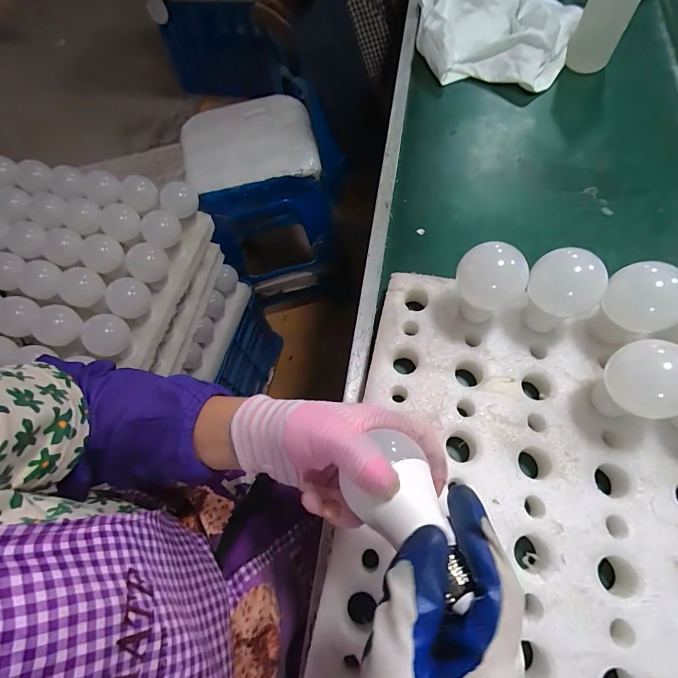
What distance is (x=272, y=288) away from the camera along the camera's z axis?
1090 millimetres

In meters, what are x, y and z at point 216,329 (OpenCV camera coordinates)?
(-0.272, -0.022, 0.838)

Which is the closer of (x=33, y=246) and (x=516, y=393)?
(x=516, y=393)

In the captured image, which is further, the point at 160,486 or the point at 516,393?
the point at 160,486

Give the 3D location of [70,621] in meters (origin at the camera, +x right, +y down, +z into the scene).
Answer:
(-0.133, 0.140, 0.186)

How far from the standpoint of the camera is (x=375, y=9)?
969 mm

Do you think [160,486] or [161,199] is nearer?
[160,486]

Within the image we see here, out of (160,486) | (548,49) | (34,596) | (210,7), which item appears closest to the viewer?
(34,596)

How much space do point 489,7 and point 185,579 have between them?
886 millimetres

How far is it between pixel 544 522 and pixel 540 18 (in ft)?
2.272

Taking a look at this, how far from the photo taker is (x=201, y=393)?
0.976 ft

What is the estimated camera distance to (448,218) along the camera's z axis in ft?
1.567

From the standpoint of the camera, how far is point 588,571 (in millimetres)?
287

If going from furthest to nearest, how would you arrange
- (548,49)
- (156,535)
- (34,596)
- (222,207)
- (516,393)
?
1. (222,207)
2. (548,49)
3. (516,393)
4. (156,535)
5. (34,596)

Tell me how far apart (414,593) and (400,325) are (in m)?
0.250

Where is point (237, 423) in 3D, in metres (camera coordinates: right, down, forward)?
(-0.074, 0.061, 0.275)

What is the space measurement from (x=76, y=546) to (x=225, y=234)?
766mm

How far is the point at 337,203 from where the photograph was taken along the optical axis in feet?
3.880

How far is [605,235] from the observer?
45.6 cm

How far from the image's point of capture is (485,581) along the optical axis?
6.94 inches

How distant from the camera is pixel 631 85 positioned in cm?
55.0

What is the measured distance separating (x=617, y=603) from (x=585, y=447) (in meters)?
0.111

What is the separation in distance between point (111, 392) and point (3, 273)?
0.433m
